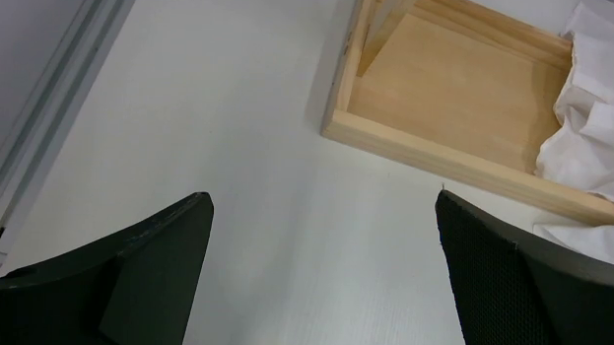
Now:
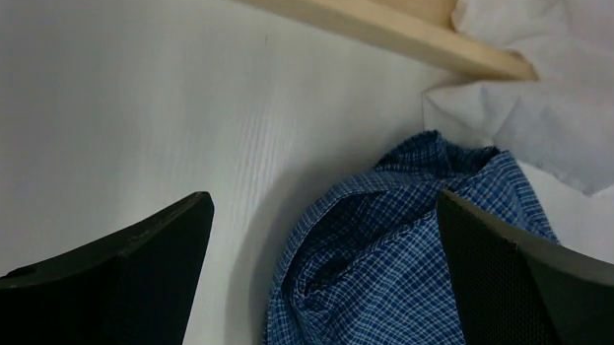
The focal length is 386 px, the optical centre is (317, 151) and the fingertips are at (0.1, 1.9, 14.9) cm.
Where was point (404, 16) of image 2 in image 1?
[488, 161]
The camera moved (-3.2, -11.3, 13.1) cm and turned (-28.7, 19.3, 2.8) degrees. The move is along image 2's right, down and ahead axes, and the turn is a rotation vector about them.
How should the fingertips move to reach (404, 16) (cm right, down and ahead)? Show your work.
Match in image 1: (488, 161)
Lens distortion: small
Without the rotation = (488, 161) rotated by (28.7, -19.3, -2.8) degrees = (352, -47)
Shift in y = -47 - 16 = -63 px
Pixels from centre = -47 - 151 = -198 px
Depth = (focal length · move down - pixels from centre · move ahead) / shift = (386 · (-11.3) - (-198) · 13.1) / (-63) = (-4361.8 - (-2593.8)) / (-63) = -1768 / (-63) = 28.1 cm
Right of the camera = (x - centre x) · depth / focal length = (404 - 317) · 28.1 / 386 = 6.3 cm
Down from the camera = (y - centre y) · depth / focal length = (16 - 151) · 28.1 / 386 = -9.8 cm
From the fingertips = (right, down, depth) - fingertips = (6.3, -9.8, 28.1) - (0.1, 1.9, 14.9) = (6.2, -11.7, 13.2) cm
Would closing now pinch that exact spot? no
